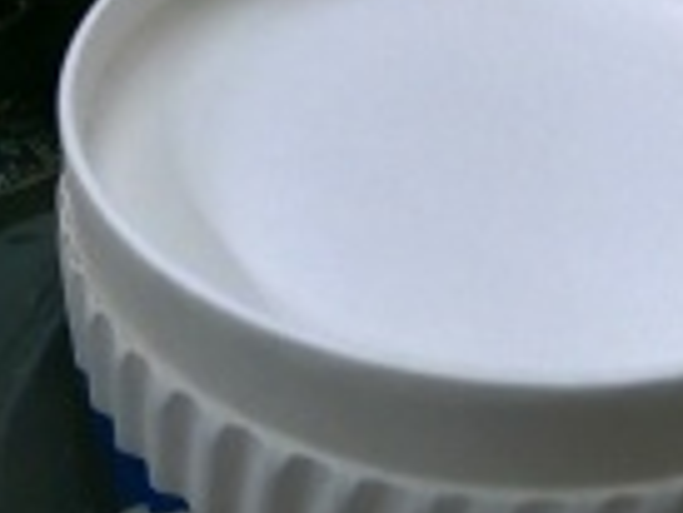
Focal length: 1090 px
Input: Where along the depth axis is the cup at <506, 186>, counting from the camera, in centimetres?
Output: 7.0 centimetres
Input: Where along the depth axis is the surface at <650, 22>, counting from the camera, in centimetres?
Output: 8.2 centimetres
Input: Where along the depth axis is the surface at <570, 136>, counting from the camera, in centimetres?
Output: 7.3 centimetres
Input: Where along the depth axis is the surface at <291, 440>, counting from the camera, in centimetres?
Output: 6.1 centimetres
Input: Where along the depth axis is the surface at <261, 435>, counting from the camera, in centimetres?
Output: 6.1 centimetres
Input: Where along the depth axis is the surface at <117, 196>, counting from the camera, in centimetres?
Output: 6.8 centimetres
